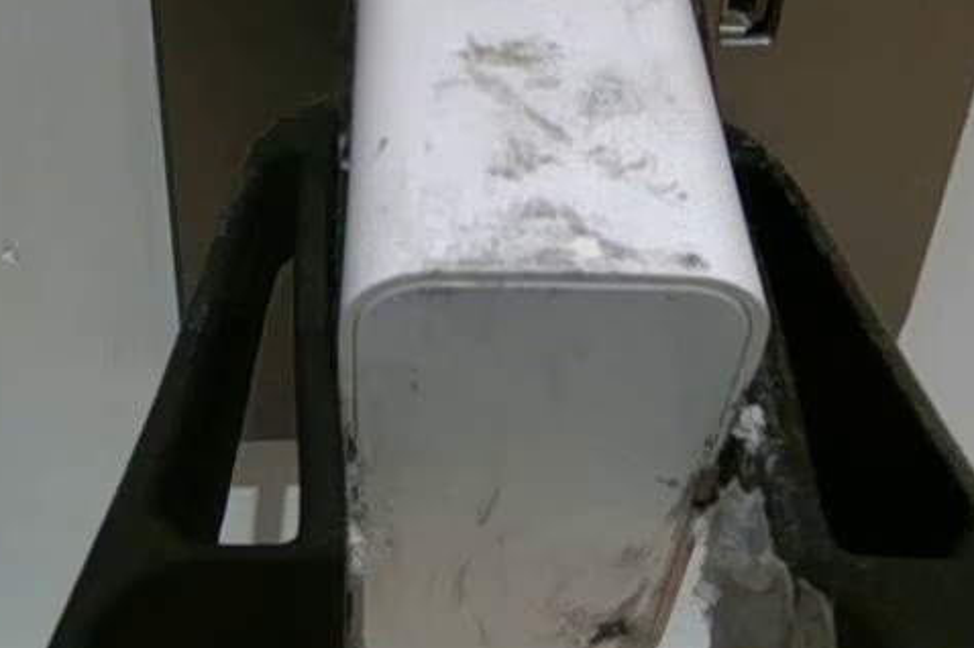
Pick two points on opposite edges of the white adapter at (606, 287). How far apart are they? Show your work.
Actual span ~ 2.9 cm
Opposite edges: (343, 287), (763, 287)
Span in pixels = 763 - 343 = 420 px
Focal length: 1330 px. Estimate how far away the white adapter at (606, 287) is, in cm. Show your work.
Depth = focal length * actual span / span in pixels = 1330 * 2.9 / 420 = 9.2 cm
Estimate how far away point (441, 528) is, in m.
0.107
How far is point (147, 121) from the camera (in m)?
0.147
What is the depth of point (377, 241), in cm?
9.3
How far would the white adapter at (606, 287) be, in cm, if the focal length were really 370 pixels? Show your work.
Depth = focal length * actual span / span in pixels = 370 * 2.9 / 420 = 2.6 cm
